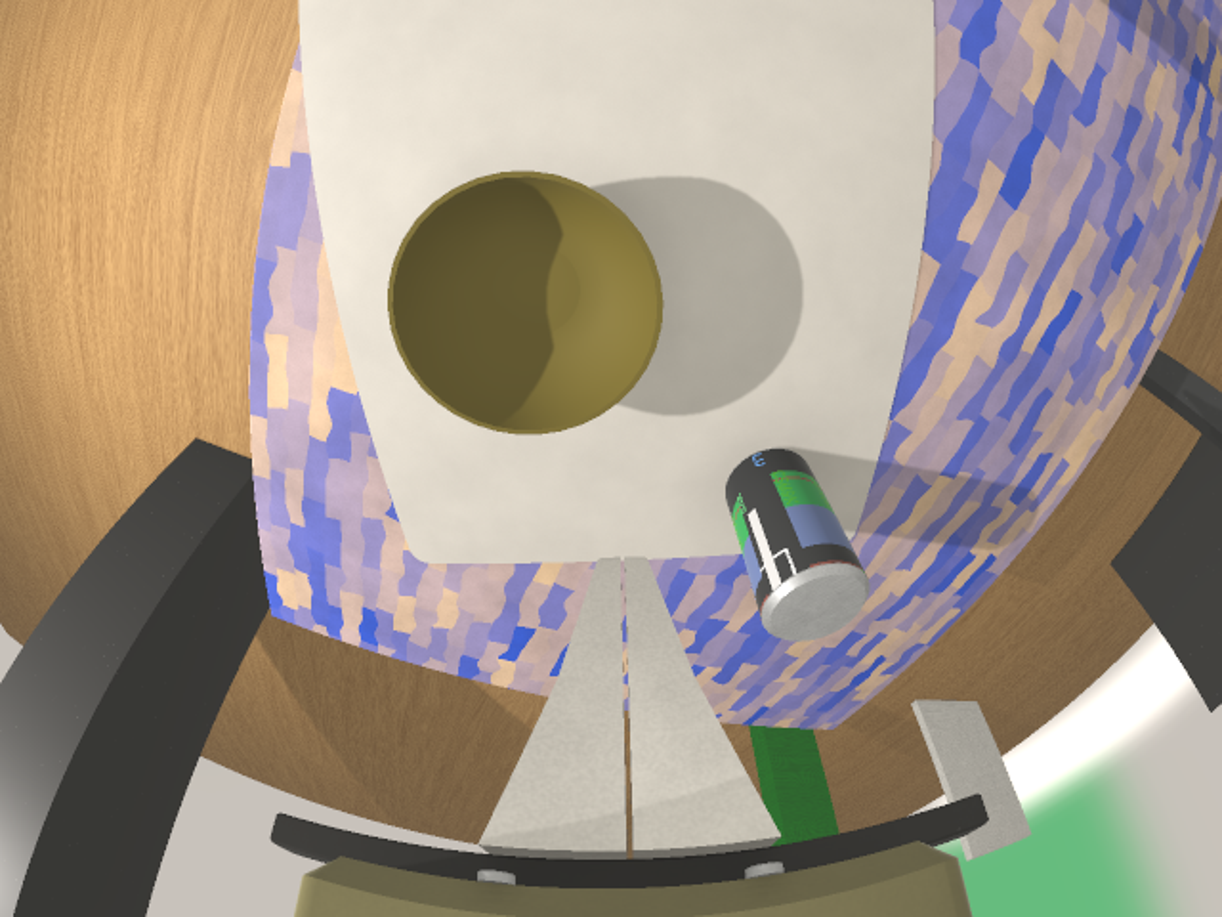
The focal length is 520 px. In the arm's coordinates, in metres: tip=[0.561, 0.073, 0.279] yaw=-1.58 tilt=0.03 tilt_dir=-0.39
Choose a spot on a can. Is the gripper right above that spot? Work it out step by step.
Can: at (793, 547)
Going straight down, the gripper lands at: (609, 302)
Offset right in the image ≈ 0.096 m
Offset up in the image ≈ -0.110 m
Image right, in the arm's axes = (cos(yaw), sin(yaw)) = (cos(-1.58), sin(-1.58)) = (-0.009, -1.000)
Image up, in the arm's axes = (-sin(yaw), cos(yaw)) = (1.000, -0.009)
Move = offset right × image right + offset up × image up = 0.096 × (-0.009, -1.000) + (-0.110) × (1.000, -0.009) = (-0.111, -0.095) m
Goal = tip + move = (0.561, 0.073) + (-0.111, -0.095) = (0.450, -0.022) m
Distance to move = √((-0.111)² + (-0.095)²) = 0.146 m
Lined up (within 0.02 m)? 0.146 ≥ 0.02, so no
